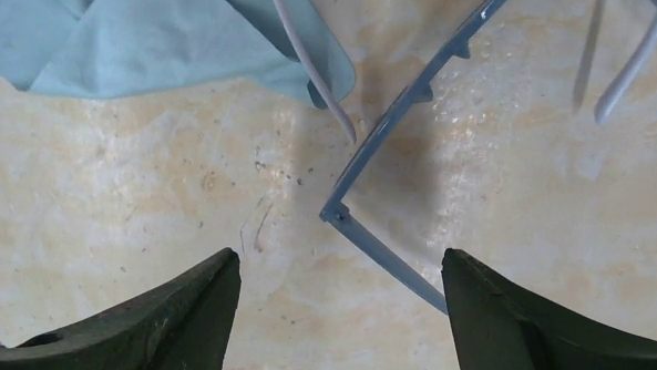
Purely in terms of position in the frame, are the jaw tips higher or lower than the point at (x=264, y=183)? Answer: The jaw tips are lower in the frame.
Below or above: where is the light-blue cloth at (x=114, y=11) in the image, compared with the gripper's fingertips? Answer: In the image, the light-blue cloth at (x=114, y=11) is above the gripper's fingertips.
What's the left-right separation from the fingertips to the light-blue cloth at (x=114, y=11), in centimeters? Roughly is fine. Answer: Compared with the fingertips, the light-blue cloth at (x=114, y=11) sits off to the side by 10 centimeters to the left.
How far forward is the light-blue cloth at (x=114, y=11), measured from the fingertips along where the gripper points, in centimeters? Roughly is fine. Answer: Moving straight along its axis, the tool tip reaches the level of the light-blue cloth at (x=114, y=11) after 10 centimeters.
